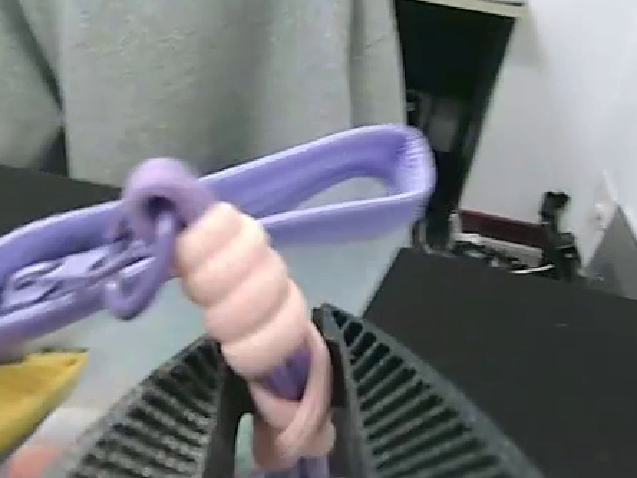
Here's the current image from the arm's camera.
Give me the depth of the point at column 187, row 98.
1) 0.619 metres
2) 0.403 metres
1
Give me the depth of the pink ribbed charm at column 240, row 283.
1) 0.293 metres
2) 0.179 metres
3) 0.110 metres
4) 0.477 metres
3
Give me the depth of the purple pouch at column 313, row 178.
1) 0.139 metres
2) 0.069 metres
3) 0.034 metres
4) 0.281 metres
1
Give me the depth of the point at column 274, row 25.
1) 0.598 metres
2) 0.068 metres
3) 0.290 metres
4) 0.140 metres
1
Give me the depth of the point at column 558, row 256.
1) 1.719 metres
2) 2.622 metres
1
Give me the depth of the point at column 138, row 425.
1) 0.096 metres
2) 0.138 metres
1
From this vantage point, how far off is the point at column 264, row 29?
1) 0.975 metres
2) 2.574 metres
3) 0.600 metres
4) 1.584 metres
3
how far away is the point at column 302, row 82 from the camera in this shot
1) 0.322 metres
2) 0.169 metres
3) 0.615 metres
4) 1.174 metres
3
